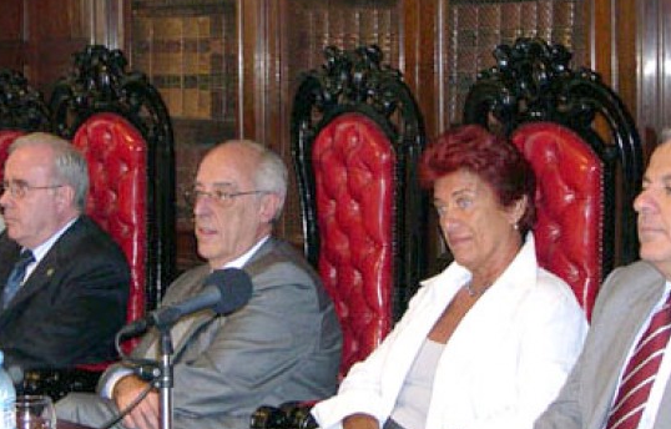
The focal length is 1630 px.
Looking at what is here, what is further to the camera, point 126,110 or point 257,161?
point 126,110

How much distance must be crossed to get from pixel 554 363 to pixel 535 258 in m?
0.29

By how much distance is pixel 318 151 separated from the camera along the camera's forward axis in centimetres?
430

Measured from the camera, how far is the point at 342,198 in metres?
4.24

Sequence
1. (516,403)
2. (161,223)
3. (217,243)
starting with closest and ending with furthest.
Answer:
(516,403)
(217,243)
(161,223)

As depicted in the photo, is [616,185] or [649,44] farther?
[649,44]

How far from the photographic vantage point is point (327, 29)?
5218mm

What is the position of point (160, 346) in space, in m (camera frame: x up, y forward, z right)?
(-0.22, 2.70, -0.29)

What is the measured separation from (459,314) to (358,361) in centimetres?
61

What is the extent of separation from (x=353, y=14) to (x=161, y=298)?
3.65 feet

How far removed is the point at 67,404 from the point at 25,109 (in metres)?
1.61

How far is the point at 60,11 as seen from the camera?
6161 mm

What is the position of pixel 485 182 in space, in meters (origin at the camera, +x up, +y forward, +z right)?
(0.07, 3.58, 0.33)

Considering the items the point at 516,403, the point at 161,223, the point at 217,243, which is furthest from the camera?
the point at 161,223

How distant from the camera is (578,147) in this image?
12.1 ft

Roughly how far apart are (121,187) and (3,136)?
0.69m

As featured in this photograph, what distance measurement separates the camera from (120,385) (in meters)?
3.90

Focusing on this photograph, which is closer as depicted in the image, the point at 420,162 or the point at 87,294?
the point at 420,162

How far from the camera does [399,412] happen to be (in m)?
3.65

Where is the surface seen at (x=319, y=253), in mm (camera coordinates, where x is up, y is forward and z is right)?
(-104, 4305, -41)

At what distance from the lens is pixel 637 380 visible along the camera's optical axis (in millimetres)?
3033

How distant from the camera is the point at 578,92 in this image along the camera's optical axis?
3765mm

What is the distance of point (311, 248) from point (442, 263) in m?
0.37
